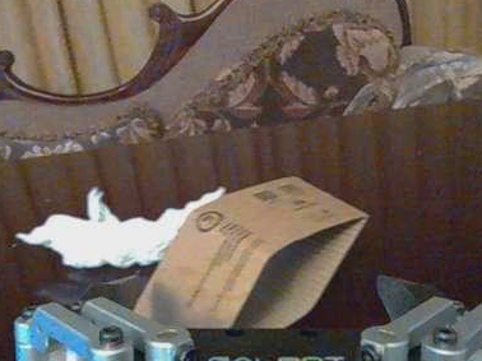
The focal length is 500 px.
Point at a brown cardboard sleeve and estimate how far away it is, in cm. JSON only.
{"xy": [262, 251], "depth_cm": 20.7}
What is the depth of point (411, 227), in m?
0.30
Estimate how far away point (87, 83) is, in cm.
223.1
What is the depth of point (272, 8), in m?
1.57
